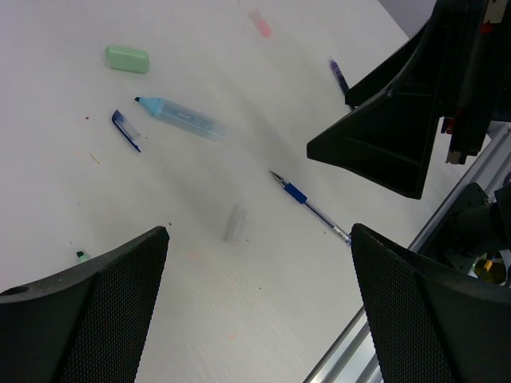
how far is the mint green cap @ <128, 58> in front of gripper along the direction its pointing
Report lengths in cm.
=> 24.5 centimetres
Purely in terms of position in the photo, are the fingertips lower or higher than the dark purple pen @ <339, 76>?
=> lower
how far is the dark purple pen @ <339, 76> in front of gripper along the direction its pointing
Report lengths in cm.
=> 35.2 centimetres
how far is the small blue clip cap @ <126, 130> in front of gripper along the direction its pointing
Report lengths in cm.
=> 17.7 centimetres
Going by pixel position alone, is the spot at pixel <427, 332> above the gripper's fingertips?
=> no
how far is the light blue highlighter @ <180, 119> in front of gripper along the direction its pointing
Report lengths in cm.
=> 19.9 centimetres
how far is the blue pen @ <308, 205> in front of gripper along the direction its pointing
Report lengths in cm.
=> 14.7 centimetres
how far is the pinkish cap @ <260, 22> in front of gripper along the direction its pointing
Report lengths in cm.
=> 39.6 centimetres
